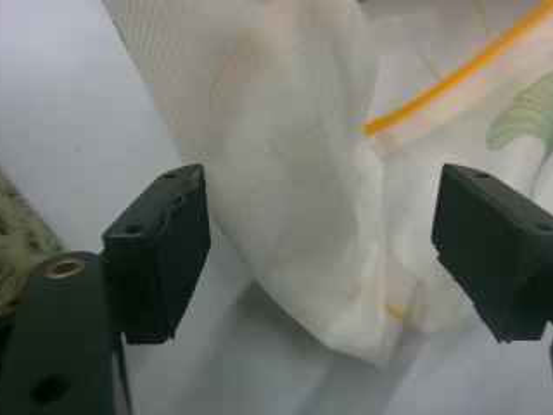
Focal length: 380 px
[request] Would point [75, 140] be more than 9cm from the camera in this shot? True or false?
[reply] True
[request] Is point [47, 78] more in the foreground than point [533, 289]? True or false?
[reply] False
[request] What's the camera's distance to point [401, 120]?
[reply] 15.0cm
[request] How far into the scene is point [54, 49], counting from the camera?
[reply] 18.5cm
[request] Has point [301, 194] got more than 4cm of space between it and the camera? True or false?
[reply] True
[request] Compute the depth of point [315, 293] in camera coordinates.
[reply] 9.8cm
[request] Work out how far point [533, 289] is from point [75, 140].
[reply] 16.2cm
